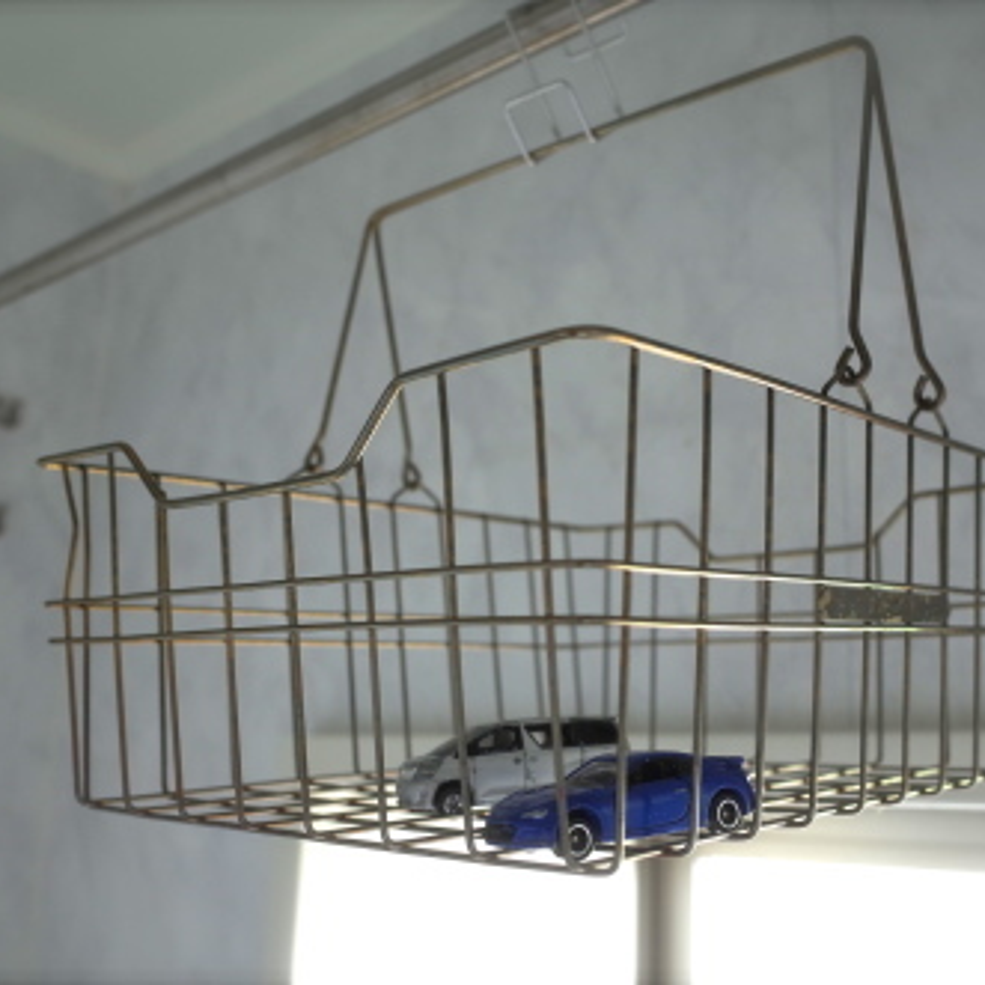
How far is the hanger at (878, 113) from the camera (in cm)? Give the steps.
Opposite edges: (871, 43), (856, 388)
Actual size ≈ 11.7 cm
Size in pixels = √((871 − 856)² + (388 − 43)²) = 345 px
Focal length ≈ 1150 px
Depth = focal length × actual size / size in pixels = 1150 × 11.7 / 345 = 39.0 cm
